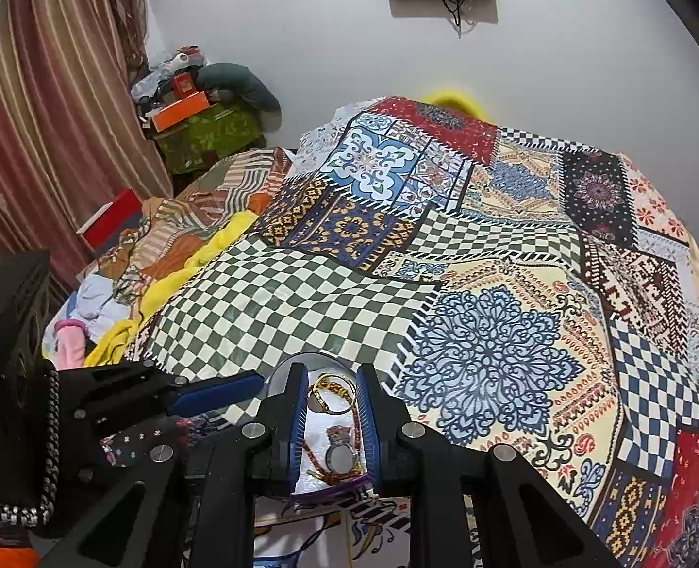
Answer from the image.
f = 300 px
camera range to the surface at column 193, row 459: 62 millimetres.
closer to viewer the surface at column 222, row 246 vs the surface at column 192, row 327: The surface at column 192, row 327.
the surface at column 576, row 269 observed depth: 239 millimetres.
